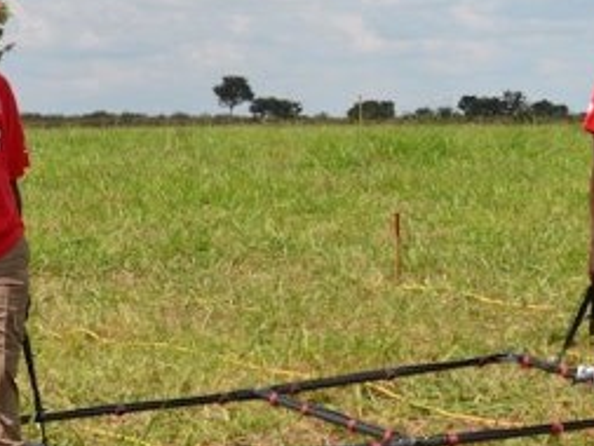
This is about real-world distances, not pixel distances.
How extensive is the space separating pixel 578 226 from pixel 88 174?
9.02 m

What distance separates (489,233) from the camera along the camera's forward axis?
47.3 feet

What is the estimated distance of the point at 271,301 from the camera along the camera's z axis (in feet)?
36.8

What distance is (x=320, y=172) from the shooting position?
21.4 metres

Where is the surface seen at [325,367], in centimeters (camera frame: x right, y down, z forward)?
(15, 76, 891)

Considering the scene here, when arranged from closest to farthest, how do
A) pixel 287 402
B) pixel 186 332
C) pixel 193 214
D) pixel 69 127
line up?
pixel 287 402
pixel 186 332
pixel 193 214
pixel 69 127

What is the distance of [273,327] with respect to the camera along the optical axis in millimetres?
10345

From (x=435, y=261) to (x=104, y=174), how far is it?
9994 millimetres

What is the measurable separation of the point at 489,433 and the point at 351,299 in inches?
208

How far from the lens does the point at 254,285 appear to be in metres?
12.1

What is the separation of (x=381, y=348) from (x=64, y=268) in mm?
4970

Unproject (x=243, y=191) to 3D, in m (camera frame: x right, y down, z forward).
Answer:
(-0.60, -0.35, 18.78)

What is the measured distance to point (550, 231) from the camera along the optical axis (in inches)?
568

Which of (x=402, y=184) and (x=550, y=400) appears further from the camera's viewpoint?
(x=402, y=184)

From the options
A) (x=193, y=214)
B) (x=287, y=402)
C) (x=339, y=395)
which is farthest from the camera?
(x=193, y=214)

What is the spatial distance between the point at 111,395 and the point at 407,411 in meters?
1.49

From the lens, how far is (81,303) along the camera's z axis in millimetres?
11586

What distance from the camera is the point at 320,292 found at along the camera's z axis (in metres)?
11.5

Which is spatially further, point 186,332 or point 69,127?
point 69,127

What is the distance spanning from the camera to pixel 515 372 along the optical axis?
848 centimetres

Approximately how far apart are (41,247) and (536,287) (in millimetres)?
5099

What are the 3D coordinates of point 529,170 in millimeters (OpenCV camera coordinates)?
(2862, -649, 20604)
